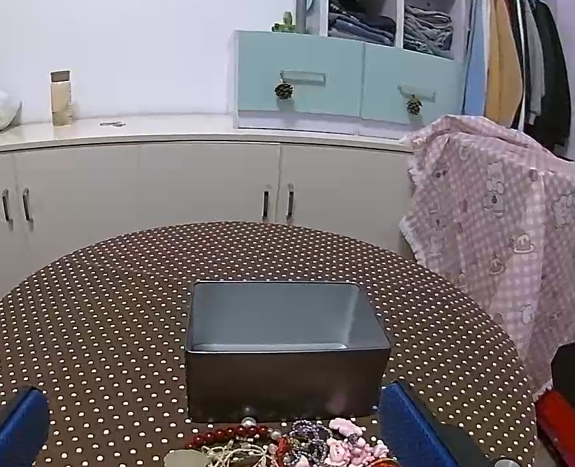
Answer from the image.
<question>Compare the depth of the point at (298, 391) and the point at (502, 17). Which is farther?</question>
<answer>The point at (502, 17) lies farther out.</answer>
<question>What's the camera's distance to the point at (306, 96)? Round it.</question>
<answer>Looks like 115 cm.</answer>
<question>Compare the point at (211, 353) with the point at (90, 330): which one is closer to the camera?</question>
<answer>The point at (211, 353) sits closer.</answer>
